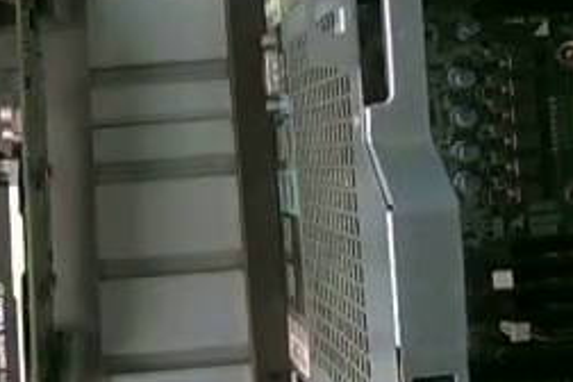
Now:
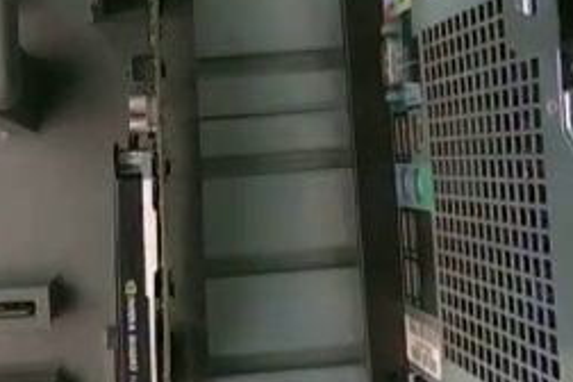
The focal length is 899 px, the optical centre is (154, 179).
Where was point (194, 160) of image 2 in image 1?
[86, 166]
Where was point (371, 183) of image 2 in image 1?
[254, 188]
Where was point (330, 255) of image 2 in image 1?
[228, 258]
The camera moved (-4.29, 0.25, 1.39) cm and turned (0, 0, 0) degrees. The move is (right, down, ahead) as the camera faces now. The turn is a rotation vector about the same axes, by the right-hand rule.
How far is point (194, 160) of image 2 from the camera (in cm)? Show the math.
In image 1: (86, 166)
Lens distortion: small
Without the rotation = (86, 166) rotated by (0, 0, 0) degrees = (86, 166)
Parallax in x = 86 − 194 = -108 px
Pixels from centre = 86 − 154 = -68 px
Depth = (focal length × move right − pixels from centre × move ahead) ÷ parallax = (899 × (-4.29) − (-68) × 1.39) ÷ (-108) = (-3856.71 − (-94.52)) ÷ (-108) = -3762.19 ÷ (-108) = 34.8 cm
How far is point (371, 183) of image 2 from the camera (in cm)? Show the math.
In image 1: (254, 188)
Lens distortion: small
Without the rotation = (254, 188) rotated by (0, 0, 0) degrees = (254, 188)
Parallax in x = 254 − 371 = -117 px
Pixels from centre = 254 − 154 = 100 px
Depth = (focal length × move right − pixels from centre × move ahead) ÷ parallax = (899 × (-4.29) − 100 × 1.39) ÷ (-117) = (-3856.71 − 139) ÷ (-117) = -3995.71 ÷ (-117) = 34.2 cm
